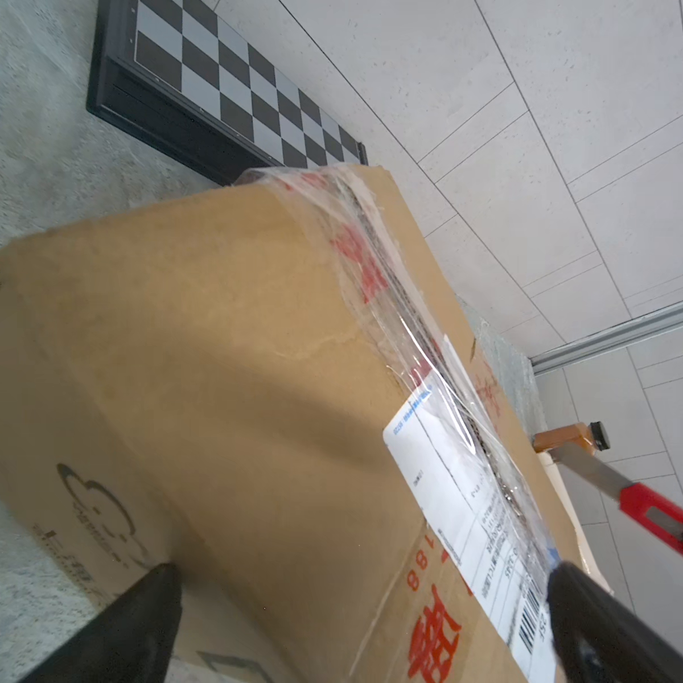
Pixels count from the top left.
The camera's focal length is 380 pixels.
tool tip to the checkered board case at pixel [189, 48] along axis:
27.3 cm
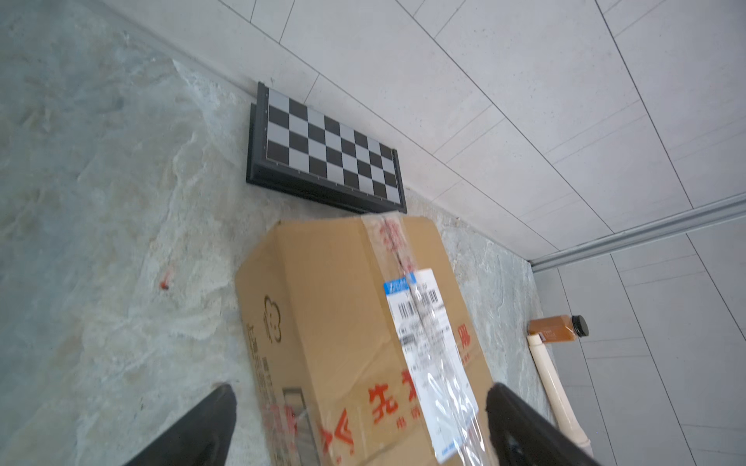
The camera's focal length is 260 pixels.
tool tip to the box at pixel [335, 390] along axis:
5.4 cm
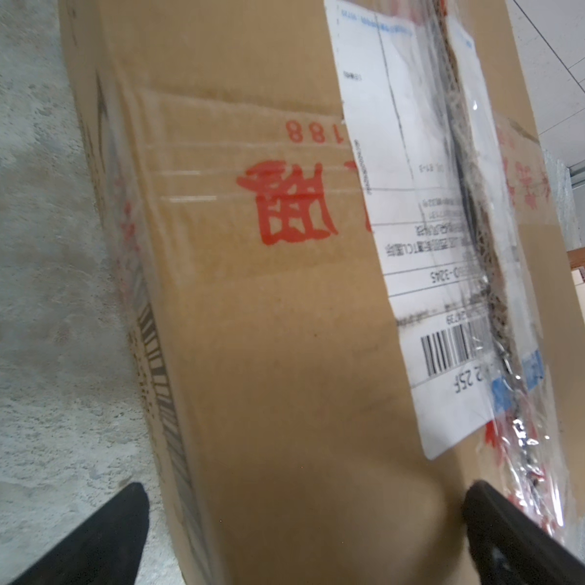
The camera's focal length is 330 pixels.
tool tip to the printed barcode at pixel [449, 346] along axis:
2.3 cm
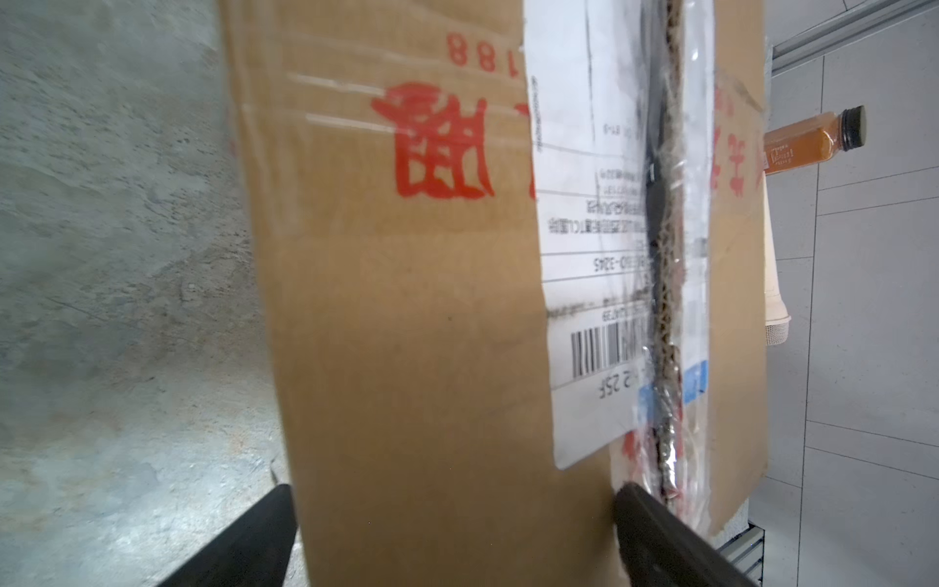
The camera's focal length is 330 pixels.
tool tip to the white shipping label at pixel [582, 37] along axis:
3.6 cm
